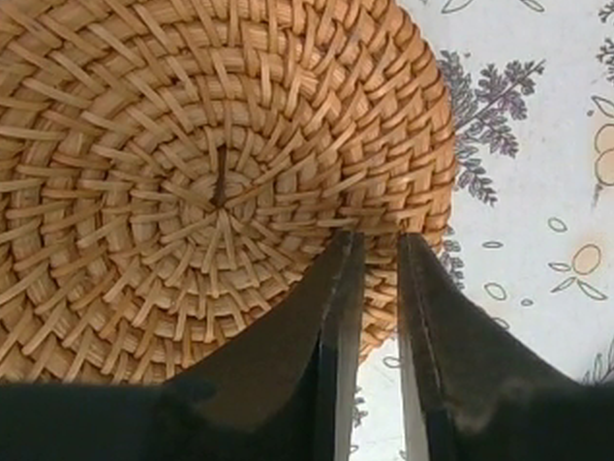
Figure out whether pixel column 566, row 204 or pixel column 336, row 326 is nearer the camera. pixel column 336, row 326
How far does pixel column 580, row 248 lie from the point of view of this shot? ~180 mm
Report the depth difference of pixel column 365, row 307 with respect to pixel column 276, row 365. ~72 mm
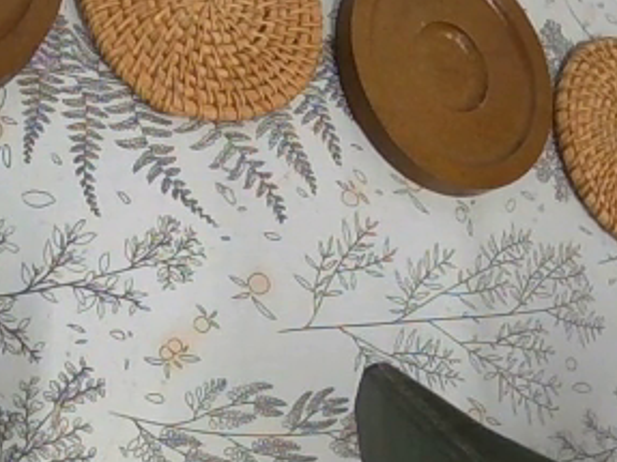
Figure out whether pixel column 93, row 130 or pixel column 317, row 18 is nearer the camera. pixel column 93, row 130
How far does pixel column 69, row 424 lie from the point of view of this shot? ~245 mm
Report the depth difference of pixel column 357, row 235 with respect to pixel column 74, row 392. ~77 mm
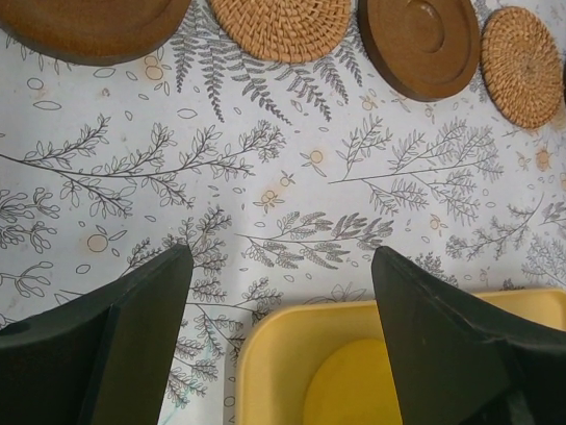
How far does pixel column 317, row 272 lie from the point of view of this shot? ~250 mm
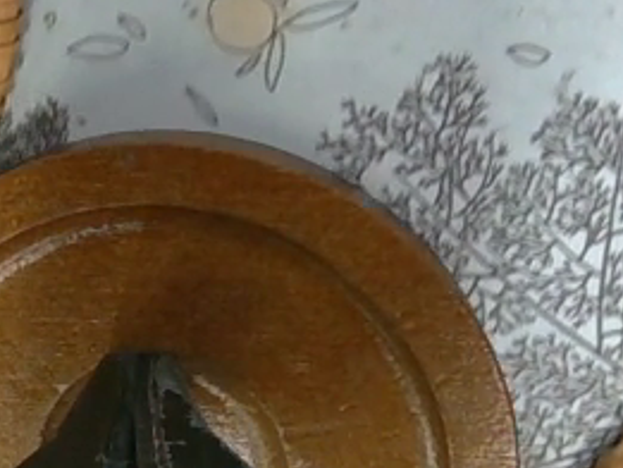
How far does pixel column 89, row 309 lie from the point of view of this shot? ~141 mm
